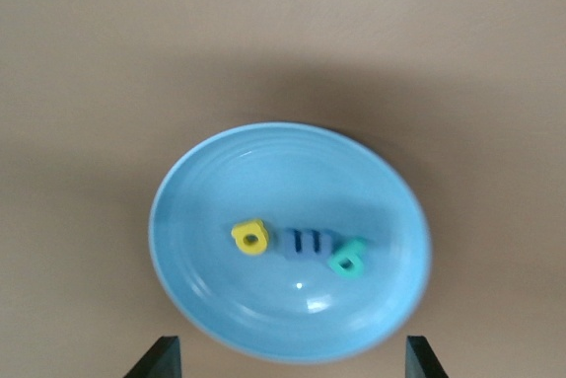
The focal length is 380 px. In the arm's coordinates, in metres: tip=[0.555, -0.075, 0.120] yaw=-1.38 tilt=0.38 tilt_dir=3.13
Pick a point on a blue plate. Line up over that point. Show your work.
Blue plate: at (272, 306)
Where the gripper would land: (317, 208)
Error right in the image ≈ -0.039 m
Error up in the image ≈ -0.090 m
Image right, in the arm's axes = (cos(yaw), sin(yaw)) = (cos(-1.38), sin(-1.38)) = (0.190, -0.982)
Image up, in the arm's axes = (-sin(yaw), cos(yaw)) = (0.982, 0.190)
Move = error right * image right + error up * image up = -0.039 * (0.190, -0.982) + (-0.090) * (0.982, 0.190) = (-0.096, 0.021) m
New position = tip + move = (0.555, -0.075) + (-0.096, 0.021) = (0.459, -0.054) m
Distance to move = sqrt((-0.096)^2 + 0.021^2) = 0.098 m
Lined up already (within 0.02 m)? 0.098 >= 0.02, so no
